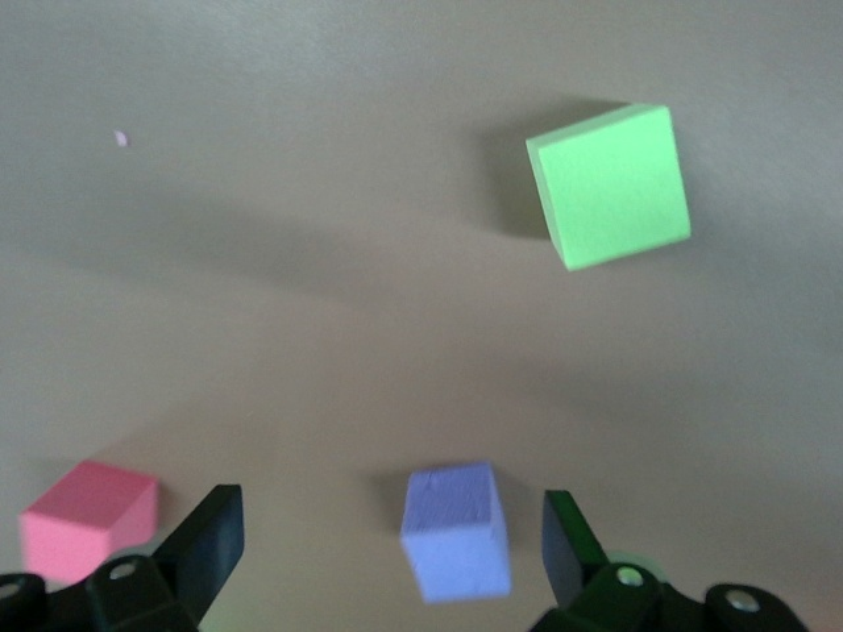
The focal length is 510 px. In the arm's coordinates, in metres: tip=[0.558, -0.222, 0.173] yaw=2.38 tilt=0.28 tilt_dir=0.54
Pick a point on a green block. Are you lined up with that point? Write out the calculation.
Green block: pixel (607, 174)
Spot straight below the gripper: (429, 322)
Gap right in the picture: about 0.086 m
Gap up in the picture: about 0.097 m
Picture right, in the arm's axes = (cos(yaw), sin(yaw)) = (cos(2.38), sin(2.38)) = (-0.724, 0.690)
Picture up, in the arm's axes = (-sin(yaw), cos(yaw)) = (-0.690, -0.724)
Move = gap right * picture right + gap up * picture up = 0.086 * (-0.724, 0.690) + 0.097 * (-0.690, -0.724) = (-0.129, -0.011) m
Goal = tip + move = (0.558, -0.222) + (-0.129, -0.011) = (0.429, -0.233) m
Distance to move = sqrt((-0.129)^2 + (-0.011)^2) = 0.129 m
Lined up (within 0.02 m)? 0.129 >= 0.02, so no
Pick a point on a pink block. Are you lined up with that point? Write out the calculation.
Pink block: pixel (98, 512)
Spot straight below the gripper: (429, 322)
Gap right in the picture: about -0.232 m
Gap up in the picture: about -0.130 m
Picture right, in the arm's axes = (cos(yaw), sin(yaw)) = (cos(2.38), sin(2.38)) = (-0.724, 0.690)
Picture up, in the arm's axes = (-sin(yaw), cos(yaw)) = (-0.690, -0.724)
Move = gap right * picture right + gap up * picture up = -0.232 * (-0.724, 0.690) + (-0.130) * (-0.690, -0.724) = (0.258, -0.066) m
Goal = tip + move = (0.558, -0.222) + (0.258, -0.066) = (0.816, -0.288) m
Distance to move = sqrt(0.258^2 + (-0.066)^2) = 0.266 m
Lined up (within 0.02 m)? 0.266 >= 0.02, so no
